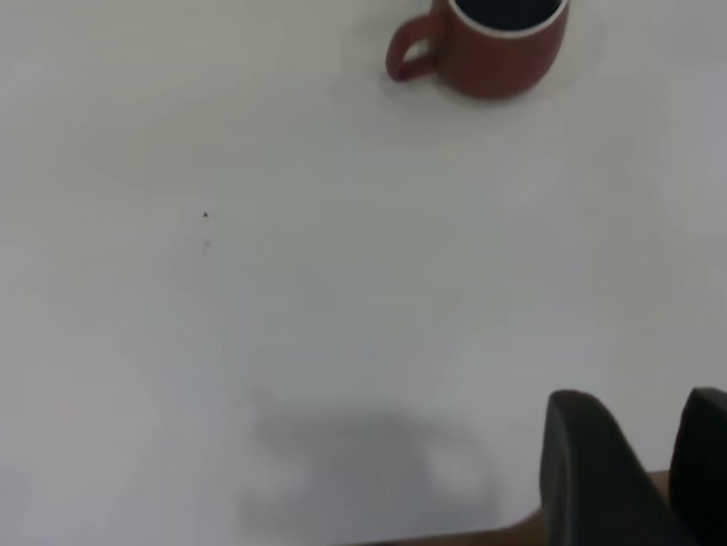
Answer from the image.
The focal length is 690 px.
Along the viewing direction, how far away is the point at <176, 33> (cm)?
54.3 cm.
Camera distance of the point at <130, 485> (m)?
0.469 m.
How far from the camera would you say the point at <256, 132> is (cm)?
52.2 cm.
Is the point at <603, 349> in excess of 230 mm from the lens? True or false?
True.
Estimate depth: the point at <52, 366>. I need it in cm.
48.8 cm.
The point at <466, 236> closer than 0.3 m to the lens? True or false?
False.
